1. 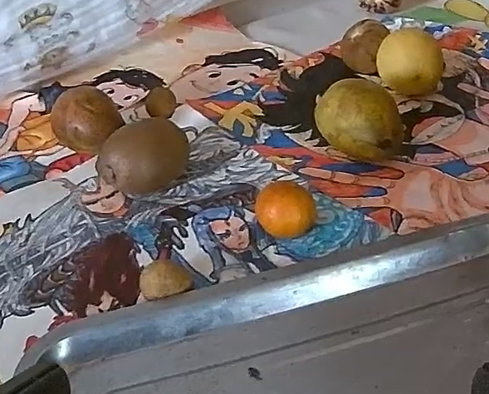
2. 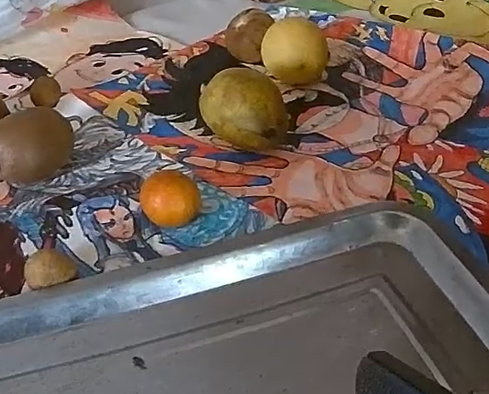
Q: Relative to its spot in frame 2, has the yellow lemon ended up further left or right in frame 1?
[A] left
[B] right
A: [B] right
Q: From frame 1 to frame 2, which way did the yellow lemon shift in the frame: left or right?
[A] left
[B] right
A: [A] left
